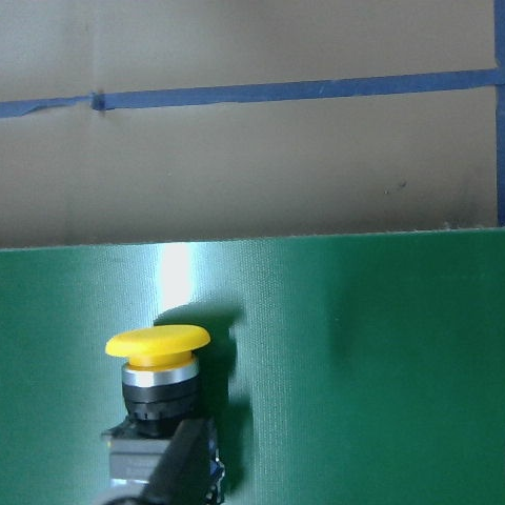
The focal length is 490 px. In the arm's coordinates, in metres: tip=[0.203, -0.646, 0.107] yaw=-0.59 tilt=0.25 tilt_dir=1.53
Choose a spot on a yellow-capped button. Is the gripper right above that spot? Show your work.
Yellow-capped button: at (163, 347)
Spot straight below the gripper: (361, 402)
Gap right in the picture: about -0.079 m
Gap up in the picture: about 0.024 m
Picture right, in the arm's axes = (cos(yaw), sin(yaw)) = (cos(-0.59), sin(-0.59)) = (0.831, -0.556)
Picture up, in the arm's axes = (-sin(yaw), cos(yaw)) = (0.556, 0.831)
Move = gap right * picture right + gap up * picture up = -0.079 * (0.831, -0.556) + 0.024 * (0.556, 0.831) = (-0.052, 0.064) m
New position = tip + move = (0.203, -0.646) + (-0.052, 0.064) = (0.151, -0.582) m
Distance to move = sqrt((-0.052)^2 + 0.064^2) = 0.082 m
Lined up (within 0.02 m)? 0.082 >= 0.02, so no
